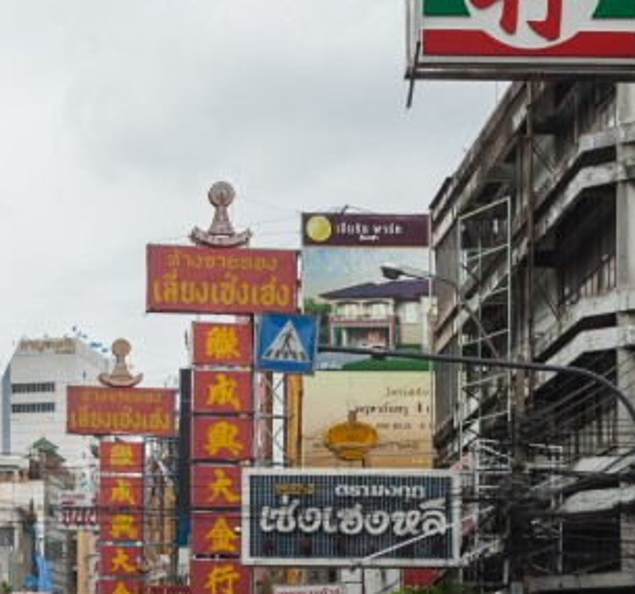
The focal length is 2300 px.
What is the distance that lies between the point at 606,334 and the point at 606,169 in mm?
3724

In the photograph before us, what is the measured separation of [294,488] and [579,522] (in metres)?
9.43

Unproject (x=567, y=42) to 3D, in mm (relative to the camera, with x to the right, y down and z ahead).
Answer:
(2376, -2415, 21808)

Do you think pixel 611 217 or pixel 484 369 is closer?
pixel 611 217

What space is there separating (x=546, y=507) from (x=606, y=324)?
4.55 m

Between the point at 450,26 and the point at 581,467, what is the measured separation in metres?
32.7

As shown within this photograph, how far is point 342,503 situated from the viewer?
57.1 m

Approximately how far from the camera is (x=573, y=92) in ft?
186

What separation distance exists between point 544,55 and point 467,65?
736 millimetres

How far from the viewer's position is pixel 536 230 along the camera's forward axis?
190ft

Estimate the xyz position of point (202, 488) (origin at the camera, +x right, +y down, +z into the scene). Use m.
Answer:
(-3.52, 5.89, 70.61)

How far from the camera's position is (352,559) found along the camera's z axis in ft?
184

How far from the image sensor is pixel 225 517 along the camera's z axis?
70577 millimetres

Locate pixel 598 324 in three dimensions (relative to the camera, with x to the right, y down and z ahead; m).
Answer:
(6.40, 0.62, 52.09)

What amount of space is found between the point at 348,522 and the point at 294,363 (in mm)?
4165

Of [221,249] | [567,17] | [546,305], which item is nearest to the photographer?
[567,17]

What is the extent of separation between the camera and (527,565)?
53.0m

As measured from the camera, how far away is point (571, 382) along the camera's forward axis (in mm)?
55174

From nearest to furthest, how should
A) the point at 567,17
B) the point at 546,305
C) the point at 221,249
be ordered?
the point at 567,17, the point at 546,305, the point at 221,249

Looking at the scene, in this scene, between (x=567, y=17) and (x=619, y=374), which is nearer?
(x=567, y=17)

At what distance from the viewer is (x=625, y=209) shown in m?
50.9

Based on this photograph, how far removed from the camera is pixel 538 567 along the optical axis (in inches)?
2086

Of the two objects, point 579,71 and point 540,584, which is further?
point 540,584
